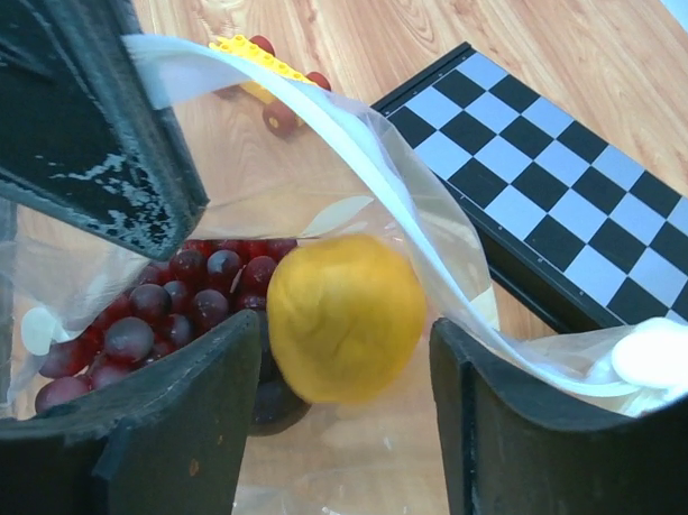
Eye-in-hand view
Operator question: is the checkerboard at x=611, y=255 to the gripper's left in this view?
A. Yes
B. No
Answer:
B. No
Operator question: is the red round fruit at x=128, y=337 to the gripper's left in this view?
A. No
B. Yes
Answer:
B. Yes
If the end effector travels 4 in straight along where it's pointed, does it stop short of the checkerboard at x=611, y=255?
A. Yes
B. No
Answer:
A. Yes
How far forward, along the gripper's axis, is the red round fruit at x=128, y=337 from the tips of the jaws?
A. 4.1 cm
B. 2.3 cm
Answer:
A. 4.1 cm
